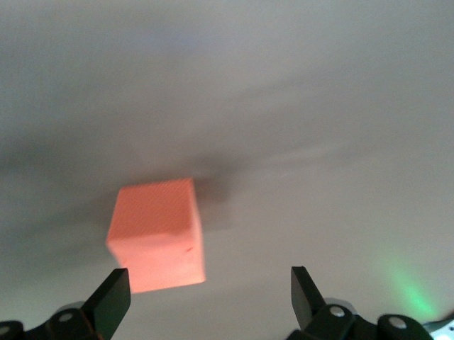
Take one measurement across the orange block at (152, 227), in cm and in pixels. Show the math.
Actual size ≈ 8.0 cm
Edges: (146, 184), (161, 288)
Size in the image = √((161 − 146)² + (288 − 184)²) = 105 px
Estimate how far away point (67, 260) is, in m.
0.28
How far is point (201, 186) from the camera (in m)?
0.25
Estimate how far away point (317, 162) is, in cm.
24.7
